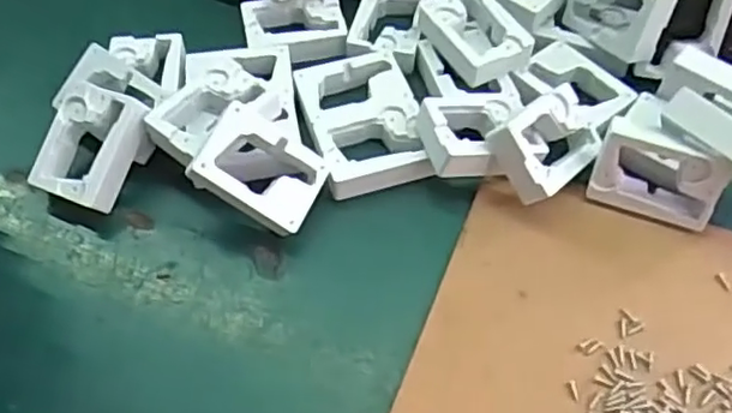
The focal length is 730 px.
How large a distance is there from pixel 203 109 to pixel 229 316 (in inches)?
4.37

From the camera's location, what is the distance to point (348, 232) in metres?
0.360

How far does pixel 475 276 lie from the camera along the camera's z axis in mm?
339

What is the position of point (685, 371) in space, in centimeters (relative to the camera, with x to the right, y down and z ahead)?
(13.7, 7.1, 31.5)

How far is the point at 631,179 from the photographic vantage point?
362 mm

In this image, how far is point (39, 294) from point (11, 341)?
0.98 inches

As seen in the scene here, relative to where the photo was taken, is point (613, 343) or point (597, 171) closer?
point (613, 343)

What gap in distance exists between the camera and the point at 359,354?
12.57 inches

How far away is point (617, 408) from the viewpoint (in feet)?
0.999

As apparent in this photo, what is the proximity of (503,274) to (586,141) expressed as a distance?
8.5 cm

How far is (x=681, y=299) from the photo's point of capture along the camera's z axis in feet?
1.093

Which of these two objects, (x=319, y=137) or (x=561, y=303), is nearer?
(x=561, y=303)

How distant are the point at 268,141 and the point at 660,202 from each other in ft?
0.625

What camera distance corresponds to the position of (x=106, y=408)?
306 millimetres

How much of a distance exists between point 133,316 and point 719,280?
0.880ft

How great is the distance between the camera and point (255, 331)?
1.059 ft

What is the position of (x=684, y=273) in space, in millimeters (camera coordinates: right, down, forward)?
(148, 31, 341)

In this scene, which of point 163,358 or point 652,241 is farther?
point 652,241

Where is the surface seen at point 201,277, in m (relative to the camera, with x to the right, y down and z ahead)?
(-0.077, 0.033, 0.341)

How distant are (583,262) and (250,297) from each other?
0.511ft

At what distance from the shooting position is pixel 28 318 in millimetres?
333
